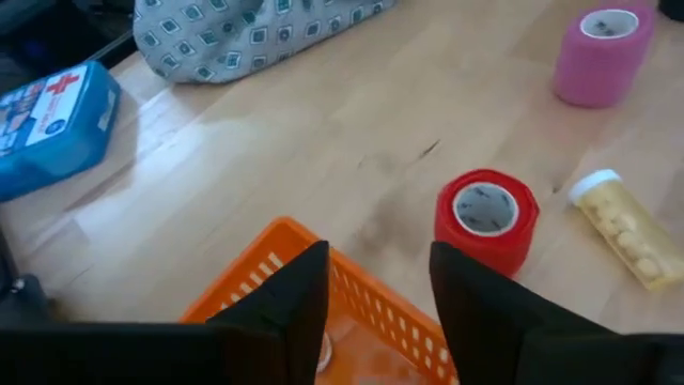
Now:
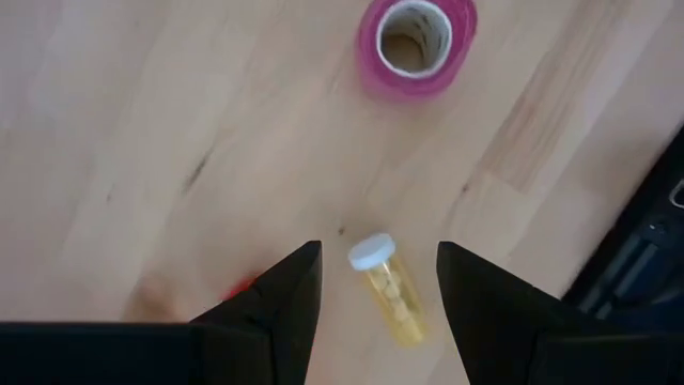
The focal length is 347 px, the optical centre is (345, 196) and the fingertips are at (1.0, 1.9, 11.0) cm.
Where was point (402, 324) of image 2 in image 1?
[639, 258]
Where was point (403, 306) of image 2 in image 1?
[637, 238]
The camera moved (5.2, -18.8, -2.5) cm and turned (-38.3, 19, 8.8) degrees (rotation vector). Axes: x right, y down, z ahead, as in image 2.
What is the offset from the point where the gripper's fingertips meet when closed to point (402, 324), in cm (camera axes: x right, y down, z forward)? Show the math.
Same point in image 1: (639, 258)
Lens distortion: small
With the camera's turn undone = (639, 258) rotated by (38.3, -19, -8.8) degrees = (492, -17)
Parallax in y = -17 - 324 = -341 px
Pixels from centre = -17 - 196 = -213 px
Depth = (focal length * move down - pixels from centre * move ahead) / parallax = (347 * (-18.8) - (-213) * (-2.5)) / (-341) = (-6523.6 - 532.5) / (-341) = -7056.1 / (-341) = 20.7 cm
Right of the camera = (x - centre x) * depth / focal length = (402 - 345) * 20.7 / 347 = 3.4 cm
Down from the camera = (y - centre y) * depth / focal length = (324 - 196) * 20.7 / 347 = 7.6 cm
From the fingertips = (right, down, depth) - fingertips = (3.4, 7.6, 20.7) - (1.0, 1.9, 11.0) = (2.4, 5.7, 9.7) cm
Between the fingers? no
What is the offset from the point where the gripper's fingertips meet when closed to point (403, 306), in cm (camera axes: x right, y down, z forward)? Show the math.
Same point in image 1: (637, 238)
Lens distortion: small
With the camera's turn undone = (637, 238) rotated by (38.3, -19, -8.8) degrees = (495, -39)
Parallax in y = -39 - 306 = -345 px
Pixels from centre = -39 - 196 = -235 px
Depth = (focal length * move down - pixels from centre * move ahead) / parallax = (347 * (-18.8) - (-235) * (-2.5)) / (-345) = (-6523.6 - 587.5) / (-345) = -7111.1 / (-345) = 20.6 cm
Right of the camera = (x - centre x) * depth / focal length = (403 - 345) * 20.6 / 347 = 3.4 cm
Down from the camera = (y - centre y) * depth / focal length = (306 - 196) * 20.6 / 347 = 6.5 cm
From the fingertips = (right, down, depth) - fingertips = (3.4, 6.5, 20.6) - (1.0, 1.9, 11.0) = (2.4, 4.6, 9.6) cm
Between the fingers? no
